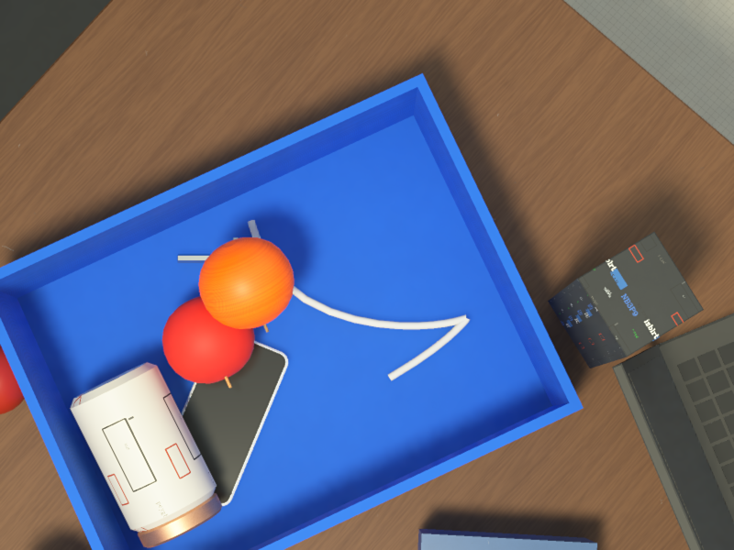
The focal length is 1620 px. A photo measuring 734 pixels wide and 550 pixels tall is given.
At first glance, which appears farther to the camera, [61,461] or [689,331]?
[689,331]

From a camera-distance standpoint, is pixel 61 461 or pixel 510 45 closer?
pixel 61 461

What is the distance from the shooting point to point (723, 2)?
2.127m

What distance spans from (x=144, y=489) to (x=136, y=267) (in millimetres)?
210

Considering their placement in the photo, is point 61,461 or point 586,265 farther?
point 586,265

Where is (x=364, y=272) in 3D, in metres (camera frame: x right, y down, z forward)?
(-0.002, -0.002, 1.421)

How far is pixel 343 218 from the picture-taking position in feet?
4.678

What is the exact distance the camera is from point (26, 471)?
1406mm

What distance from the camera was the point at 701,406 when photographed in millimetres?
1399

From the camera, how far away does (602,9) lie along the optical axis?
212.6 cm

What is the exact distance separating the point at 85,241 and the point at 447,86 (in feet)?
1.162

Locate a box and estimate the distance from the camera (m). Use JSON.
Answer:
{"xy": [625, 302], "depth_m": 1.218}

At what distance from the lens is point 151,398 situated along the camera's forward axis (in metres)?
1.324

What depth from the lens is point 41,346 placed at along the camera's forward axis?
1.414m

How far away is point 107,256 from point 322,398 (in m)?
0.226

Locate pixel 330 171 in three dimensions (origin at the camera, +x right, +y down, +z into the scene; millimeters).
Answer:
(-32, -91, 1430)

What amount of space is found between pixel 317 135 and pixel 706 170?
1.175 ft

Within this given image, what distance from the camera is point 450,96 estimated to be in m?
1.440
